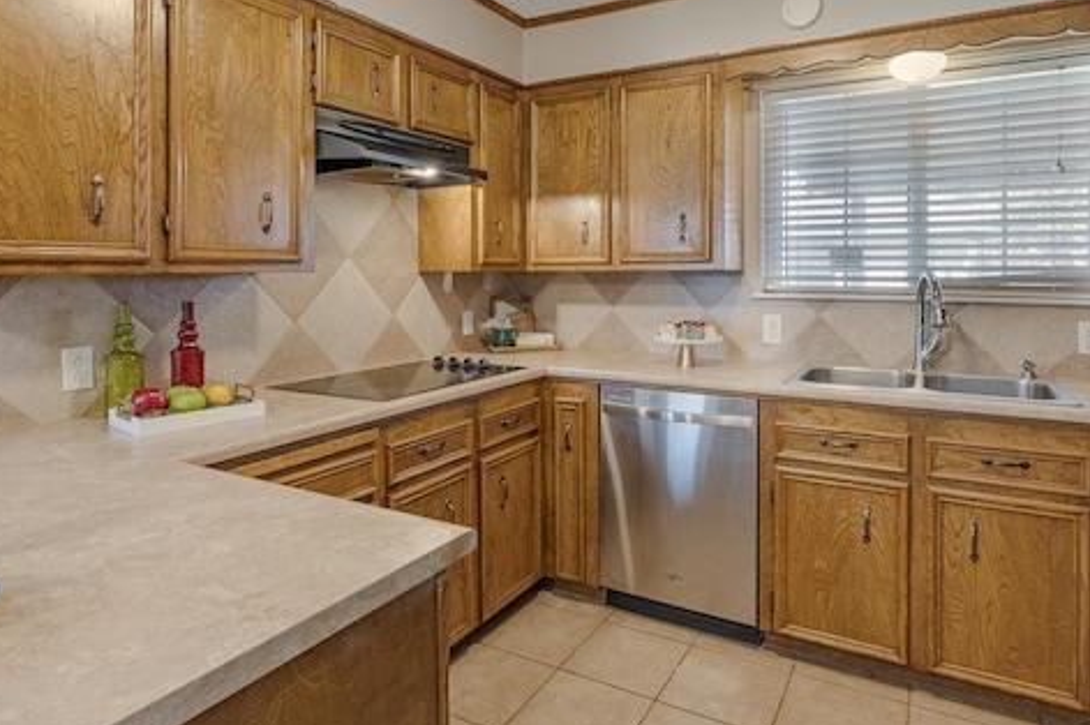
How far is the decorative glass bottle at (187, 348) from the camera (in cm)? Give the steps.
Edges: (187, 300), (187, 386)
Real size ≈ 25.5 cm
Size in pixels = 386 − 300 = 86 px
Focal length ≈ 680 px
Distance from the camera = focal length × real size / size in pixels = 680 × 25.5 / 86 = 201.6 cm
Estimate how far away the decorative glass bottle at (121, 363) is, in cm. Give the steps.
Edges: (124, 302), (121, 406)
Real size ≈ 29.1 cm
Size in pixels = √((124 − 121)² + (406 − 302)²) = 104 px
Distance from the camera = focal length × real size / size in pixels = 680 × 29.1 / 104 = 190.3 cm
